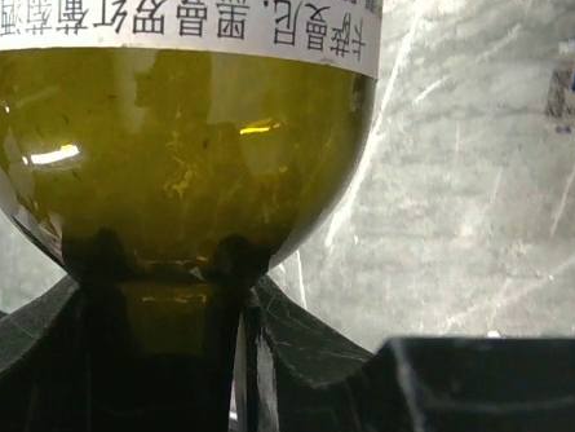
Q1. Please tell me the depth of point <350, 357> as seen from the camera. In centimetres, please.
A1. 8.2 cm

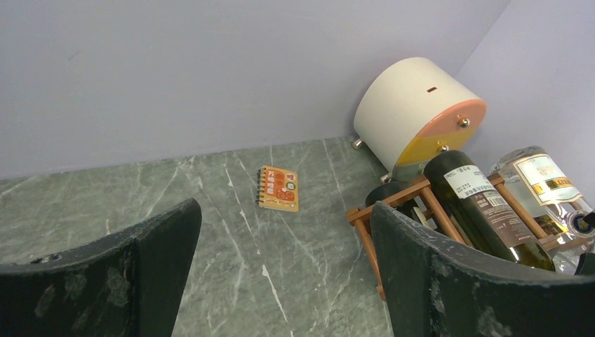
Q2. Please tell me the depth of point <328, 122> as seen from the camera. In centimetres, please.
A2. 74.9 cm

